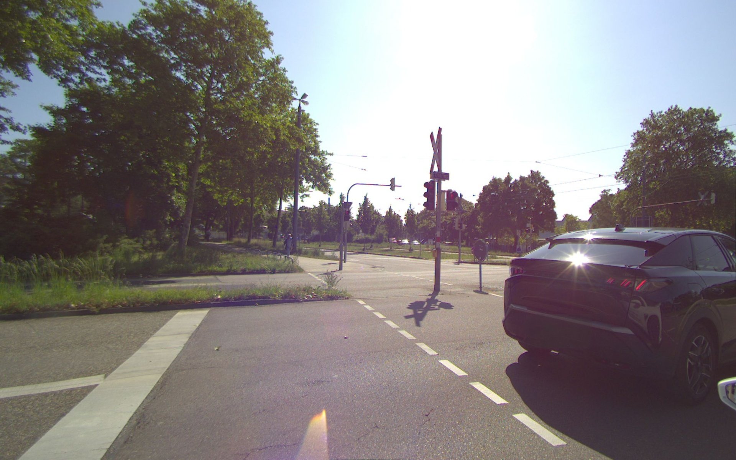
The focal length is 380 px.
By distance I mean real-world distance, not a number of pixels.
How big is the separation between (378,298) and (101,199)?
21.1 m

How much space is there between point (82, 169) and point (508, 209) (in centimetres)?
5505

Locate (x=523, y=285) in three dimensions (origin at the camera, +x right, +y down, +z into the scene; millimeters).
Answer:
(1556, 518, 3836)

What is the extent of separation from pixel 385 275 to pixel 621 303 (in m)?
11.2

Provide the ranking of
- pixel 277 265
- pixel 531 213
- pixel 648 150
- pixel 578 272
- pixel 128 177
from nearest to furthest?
pixel 578 272
pixel 277 265
pixel 128 177
pixel 648 150
pixel 531 213

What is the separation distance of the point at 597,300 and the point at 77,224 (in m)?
24.6

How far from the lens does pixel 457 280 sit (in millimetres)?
12891

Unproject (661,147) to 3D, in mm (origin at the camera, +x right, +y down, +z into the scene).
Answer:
(35365, -10034, 45938)

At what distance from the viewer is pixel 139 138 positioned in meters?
21.1

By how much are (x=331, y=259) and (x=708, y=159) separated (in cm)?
5247

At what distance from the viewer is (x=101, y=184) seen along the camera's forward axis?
22941 mm

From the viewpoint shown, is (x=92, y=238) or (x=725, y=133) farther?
(x=725, y=133)

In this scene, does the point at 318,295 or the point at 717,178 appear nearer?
the point at 318,295

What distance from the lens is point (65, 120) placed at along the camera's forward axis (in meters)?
21.9

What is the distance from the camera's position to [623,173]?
167ft

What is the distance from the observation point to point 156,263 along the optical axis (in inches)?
575

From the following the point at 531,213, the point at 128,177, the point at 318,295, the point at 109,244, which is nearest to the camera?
the point at 318,295

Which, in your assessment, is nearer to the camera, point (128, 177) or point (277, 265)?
point (277, 265)

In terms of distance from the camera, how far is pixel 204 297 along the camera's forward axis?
738cm

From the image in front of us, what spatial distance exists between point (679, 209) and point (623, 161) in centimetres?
845

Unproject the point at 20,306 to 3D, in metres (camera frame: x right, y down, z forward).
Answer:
(-5.59, 1.13, 6.01)

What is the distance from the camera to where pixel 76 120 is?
74.2 ft

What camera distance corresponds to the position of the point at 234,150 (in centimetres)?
1967
